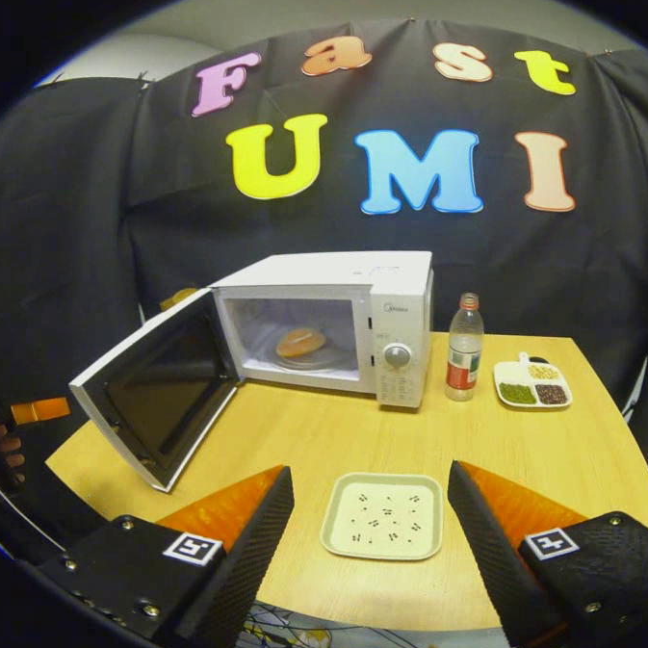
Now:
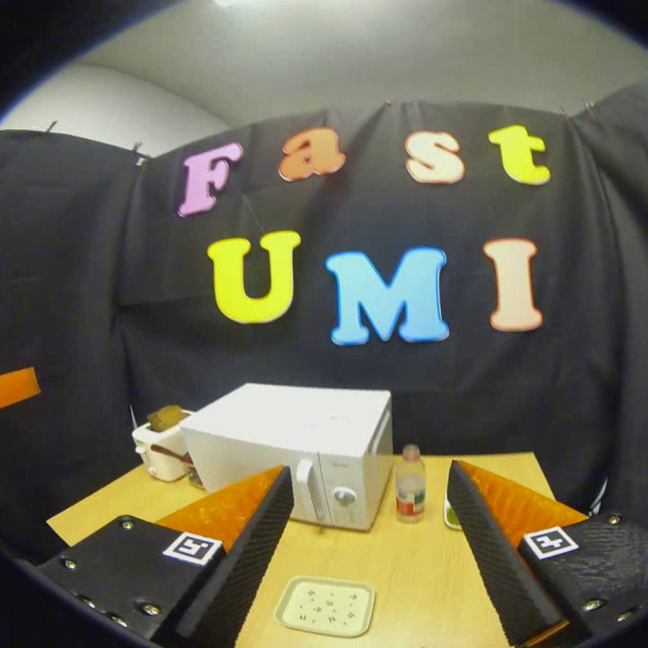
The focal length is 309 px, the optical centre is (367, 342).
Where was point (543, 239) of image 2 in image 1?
[572, 137]
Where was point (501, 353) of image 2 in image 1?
[535, 234]
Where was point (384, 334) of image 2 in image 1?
[417, 204]
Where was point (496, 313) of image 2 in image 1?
[530, 193]
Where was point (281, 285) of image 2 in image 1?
[307, 161]
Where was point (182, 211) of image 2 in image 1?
[196, 112]
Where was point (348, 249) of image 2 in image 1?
[378, 128]
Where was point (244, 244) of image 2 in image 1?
[265, 128]
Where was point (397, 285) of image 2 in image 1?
[429, 160]
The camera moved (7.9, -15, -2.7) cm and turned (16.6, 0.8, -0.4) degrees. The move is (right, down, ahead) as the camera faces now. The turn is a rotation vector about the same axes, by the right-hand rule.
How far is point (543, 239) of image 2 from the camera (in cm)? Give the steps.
Match in image 1: (572, 137)
Lens distortion: too large to triangulate
Estimated depth ≈ 76.6 cm
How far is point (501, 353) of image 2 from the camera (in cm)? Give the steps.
Match in image 1: (535, 234)
Lens distortion: too large to triangulate
Estimated depth ≈ 81.7 cm
